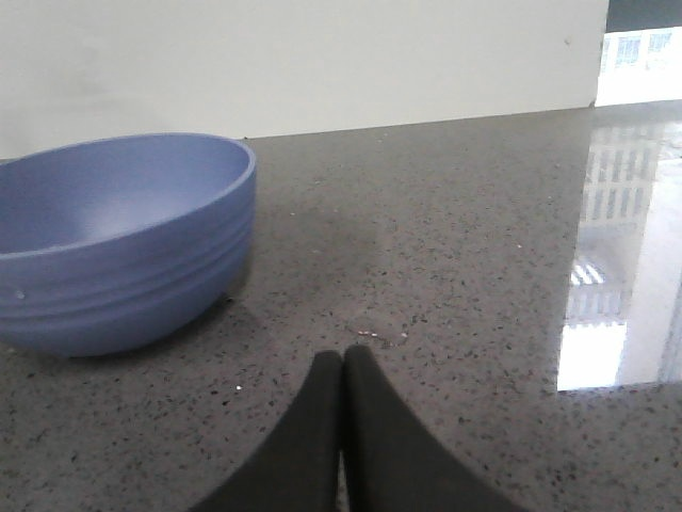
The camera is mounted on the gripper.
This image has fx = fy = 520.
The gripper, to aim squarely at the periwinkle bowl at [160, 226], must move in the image up.
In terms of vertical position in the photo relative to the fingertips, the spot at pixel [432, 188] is further up.
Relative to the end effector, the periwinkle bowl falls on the left.
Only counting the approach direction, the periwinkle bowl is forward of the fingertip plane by 0.084m.
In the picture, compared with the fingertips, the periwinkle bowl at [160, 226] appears higher.
